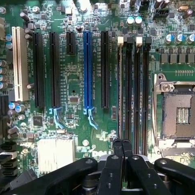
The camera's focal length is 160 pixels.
<question>Compute the depth of the spot at (85, 92) in camera coordinates.</question>
<answer>approximately 194 millimetres</answer>
<question>If I'm looking through this camera, how far away is the spot at (190, 109)?</question>
<answer>approximately 187 millimetres</answer>
<question>Distance of the socket at (184, 111) from the lens?</question>
<answer>approximately 189 millimetres</answer>
<question>Distance, the socket at (184, 111) to the spot at (125, 81)?</question>
<answer>approximately 82 millimetres</answer>
<question>depth from camera for the spot at (109, 63)</question>
<answer>approximately 195 millimetres</answer>
